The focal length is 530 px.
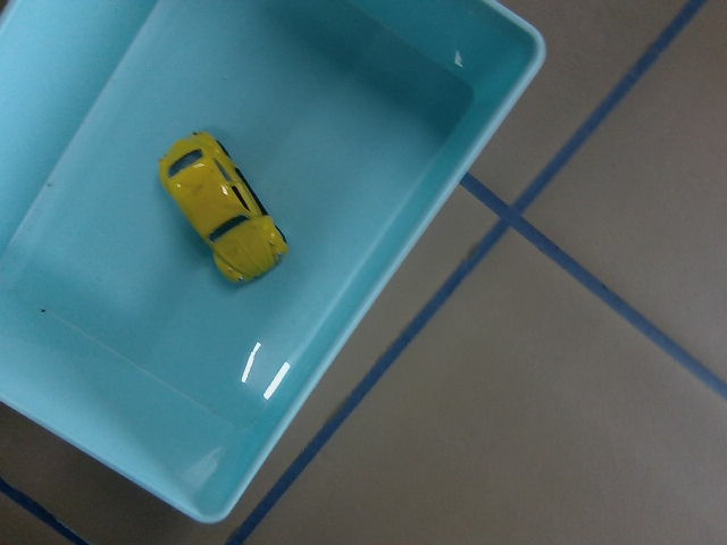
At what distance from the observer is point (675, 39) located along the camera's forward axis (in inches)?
14.79

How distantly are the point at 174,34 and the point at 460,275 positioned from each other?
26.9cm

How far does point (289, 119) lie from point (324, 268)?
11.0 centimetres

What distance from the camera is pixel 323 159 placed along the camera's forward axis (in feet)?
1.242

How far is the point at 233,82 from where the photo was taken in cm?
37.5

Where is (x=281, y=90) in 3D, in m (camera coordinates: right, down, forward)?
(-0.060, -0.129, 0.375)

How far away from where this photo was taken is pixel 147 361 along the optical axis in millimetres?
391

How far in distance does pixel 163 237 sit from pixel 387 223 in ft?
0.540

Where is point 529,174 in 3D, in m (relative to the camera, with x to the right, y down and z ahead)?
(0.121, -0.071, 0.385)

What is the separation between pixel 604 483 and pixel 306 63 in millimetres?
388

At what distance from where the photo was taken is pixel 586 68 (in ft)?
1.242

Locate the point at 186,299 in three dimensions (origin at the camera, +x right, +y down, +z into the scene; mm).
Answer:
(-131, 21, 387)

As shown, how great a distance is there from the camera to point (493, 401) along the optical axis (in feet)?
1.314

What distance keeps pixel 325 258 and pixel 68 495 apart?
270 millimetres

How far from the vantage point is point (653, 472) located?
1.327ft

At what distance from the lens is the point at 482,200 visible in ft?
1.269

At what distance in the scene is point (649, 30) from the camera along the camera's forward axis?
375 millimetres

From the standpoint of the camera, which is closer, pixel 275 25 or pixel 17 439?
pixel 275 25

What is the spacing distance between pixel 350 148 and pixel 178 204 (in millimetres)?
126

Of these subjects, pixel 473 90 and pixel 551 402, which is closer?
pixel 473 90

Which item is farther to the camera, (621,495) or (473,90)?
(621,495)
